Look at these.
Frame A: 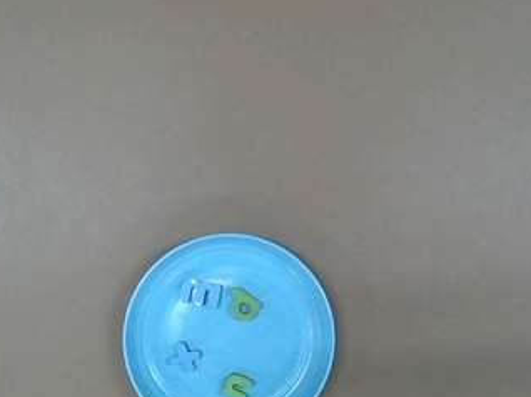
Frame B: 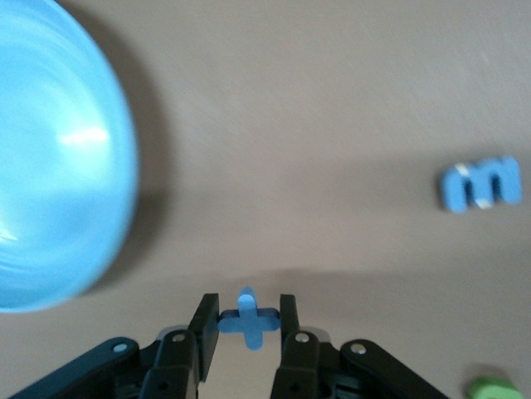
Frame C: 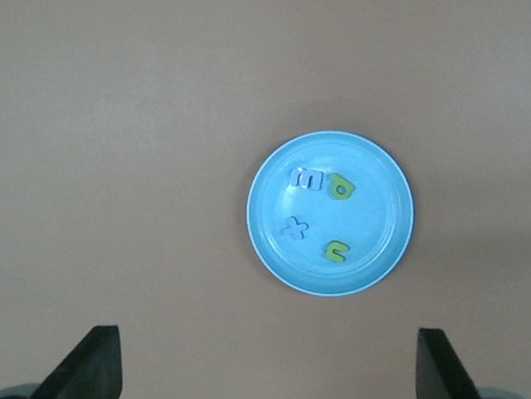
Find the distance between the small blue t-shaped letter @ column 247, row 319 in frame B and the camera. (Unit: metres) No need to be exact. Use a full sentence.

The camera is separated from the small blue t-shaped letter @ column 247, row 319 in frame B by 0.16 meters.

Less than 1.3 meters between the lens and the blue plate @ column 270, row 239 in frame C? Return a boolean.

True

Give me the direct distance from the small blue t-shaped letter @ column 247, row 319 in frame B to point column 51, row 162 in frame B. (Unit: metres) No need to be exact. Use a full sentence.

The straight-line distance between the small blue t-shaped letter @ column 247, row 319 in frame B and point column 51, row 162 in frame B is 0.16 meters.

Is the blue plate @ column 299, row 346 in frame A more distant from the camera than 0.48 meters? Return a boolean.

True

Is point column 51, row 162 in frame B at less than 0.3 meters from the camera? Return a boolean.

True

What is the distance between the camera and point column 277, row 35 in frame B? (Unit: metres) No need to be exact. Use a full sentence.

The depth of point column 277, row 35 in frame B is 0.18 meters.

